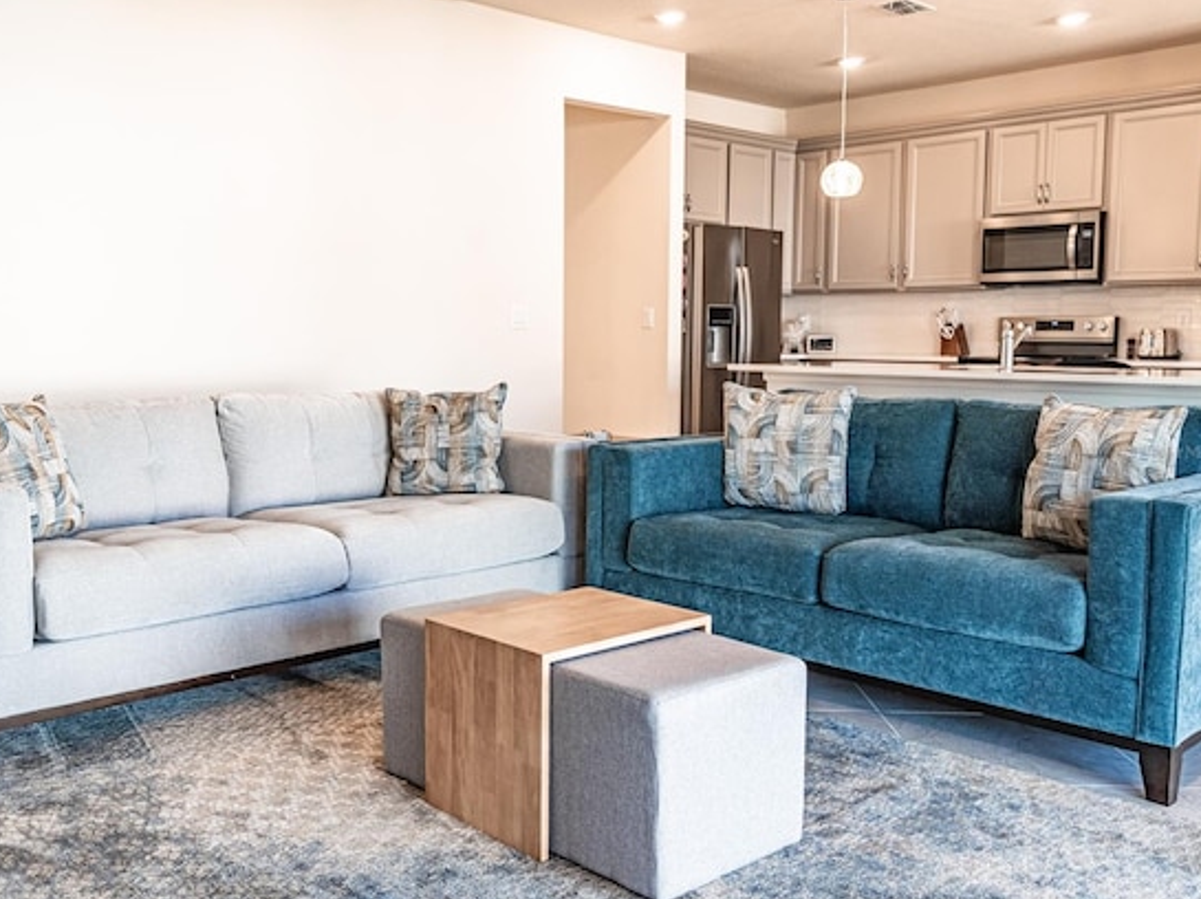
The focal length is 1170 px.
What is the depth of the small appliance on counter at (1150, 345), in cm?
668.8
